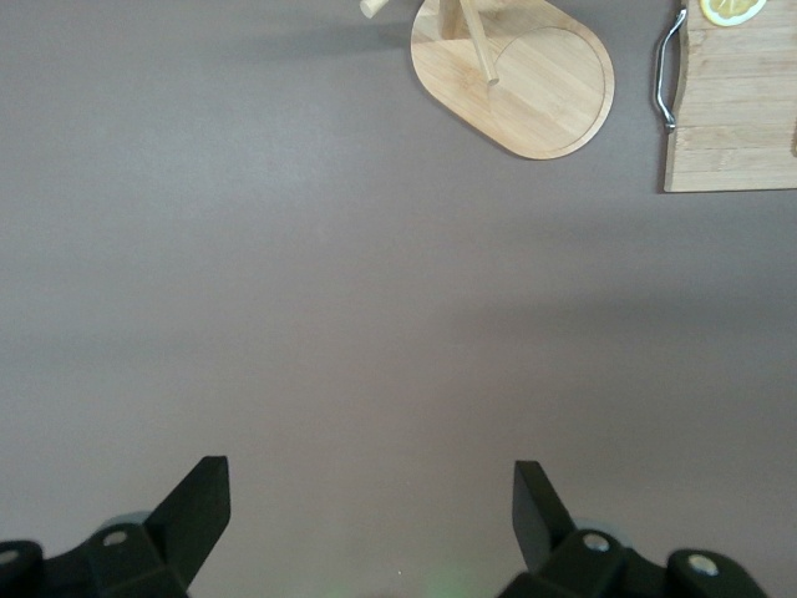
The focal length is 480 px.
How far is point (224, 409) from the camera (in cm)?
60.0
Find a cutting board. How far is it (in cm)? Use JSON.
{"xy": [731, 142], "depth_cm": 49.4}
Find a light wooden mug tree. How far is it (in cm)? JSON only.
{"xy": [529, 81], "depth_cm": 49.4}
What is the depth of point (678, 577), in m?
0.09
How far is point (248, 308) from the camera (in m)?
0.57
